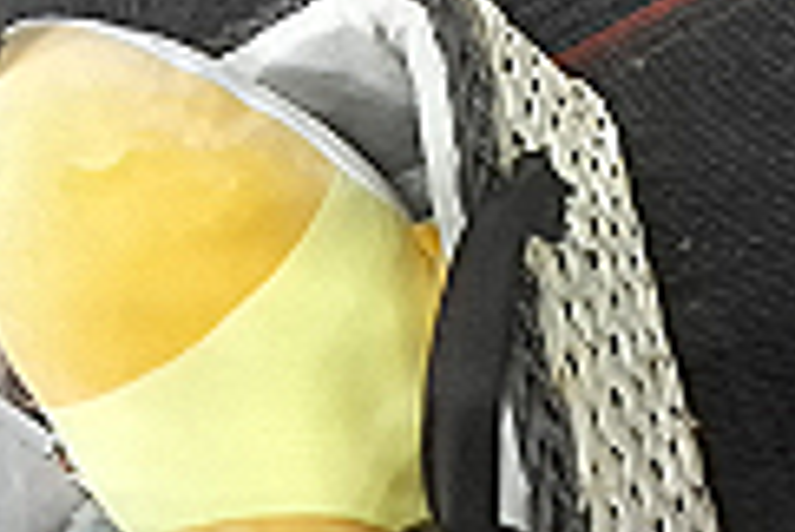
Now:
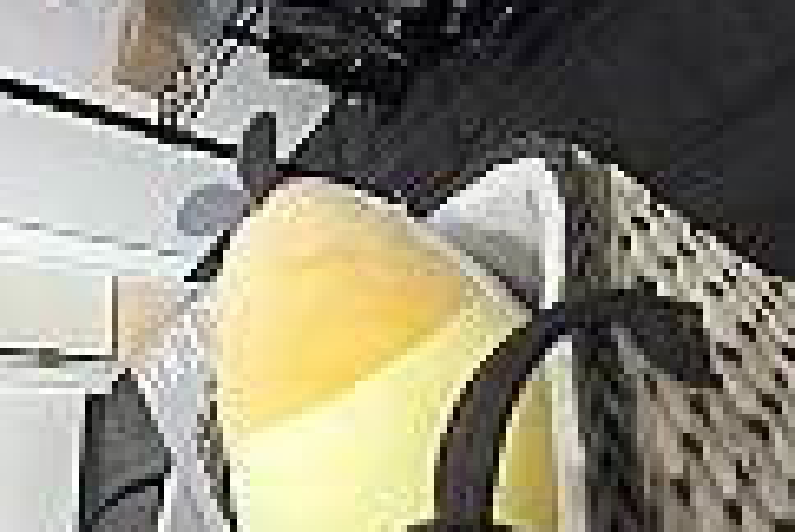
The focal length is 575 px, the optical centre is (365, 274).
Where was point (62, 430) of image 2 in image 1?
out of view
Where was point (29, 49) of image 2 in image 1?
out of view
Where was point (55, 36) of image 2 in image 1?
out of view
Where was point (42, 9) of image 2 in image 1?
out of view
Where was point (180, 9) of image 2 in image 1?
out of view
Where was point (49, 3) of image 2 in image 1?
out of view
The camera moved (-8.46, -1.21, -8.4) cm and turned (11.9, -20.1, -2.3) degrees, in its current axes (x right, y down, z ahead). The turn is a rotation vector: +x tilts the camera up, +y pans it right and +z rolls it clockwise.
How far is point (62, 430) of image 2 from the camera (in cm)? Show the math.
In image 1: out of view, so can't triangulate
Depth by eye ≈ 266.8 cm
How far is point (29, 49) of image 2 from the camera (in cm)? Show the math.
In image 1: out of view, so can't triangulate
Depth by eye ≈ 101.8 cm
